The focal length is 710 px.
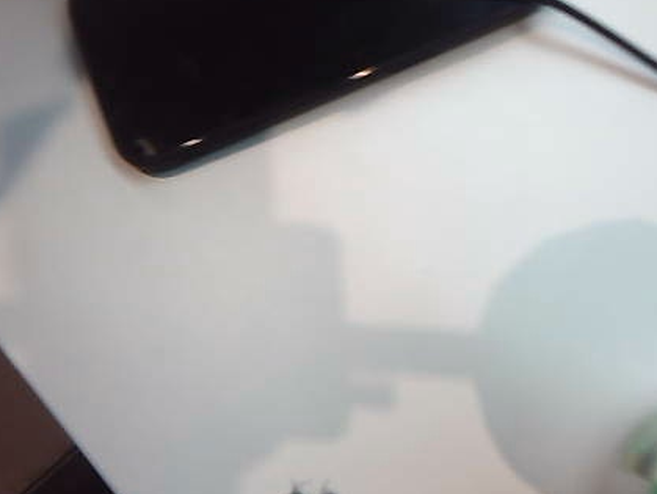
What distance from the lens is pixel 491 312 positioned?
0.769 ft

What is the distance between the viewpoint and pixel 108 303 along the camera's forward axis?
0.820 ft

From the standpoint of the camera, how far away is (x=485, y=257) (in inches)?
9.34

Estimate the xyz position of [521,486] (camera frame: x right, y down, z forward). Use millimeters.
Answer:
(61, 76, 225)

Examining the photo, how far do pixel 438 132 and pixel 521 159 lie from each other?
0.099 ft

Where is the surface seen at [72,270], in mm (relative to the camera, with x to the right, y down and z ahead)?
(-88, 8, 254)

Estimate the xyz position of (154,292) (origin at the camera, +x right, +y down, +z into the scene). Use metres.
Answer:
(-0.059, 0.015, 0.249)

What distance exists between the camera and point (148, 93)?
250 mm

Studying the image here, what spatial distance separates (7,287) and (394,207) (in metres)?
0.136

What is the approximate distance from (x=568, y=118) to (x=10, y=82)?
202mm

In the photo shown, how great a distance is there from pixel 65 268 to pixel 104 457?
6.5 centimetres

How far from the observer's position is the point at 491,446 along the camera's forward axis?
228mm

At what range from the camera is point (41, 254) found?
25.6 cm

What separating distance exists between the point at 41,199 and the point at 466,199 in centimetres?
14.9

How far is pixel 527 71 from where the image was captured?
0.246m

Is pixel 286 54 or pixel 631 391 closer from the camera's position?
pixel 631 391

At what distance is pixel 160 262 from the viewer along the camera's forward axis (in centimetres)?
25.0

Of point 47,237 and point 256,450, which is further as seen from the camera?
point 47,237

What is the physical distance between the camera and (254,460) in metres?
0.236

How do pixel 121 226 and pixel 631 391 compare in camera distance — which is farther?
pixel 121 226

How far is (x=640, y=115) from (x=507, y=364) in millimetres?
97
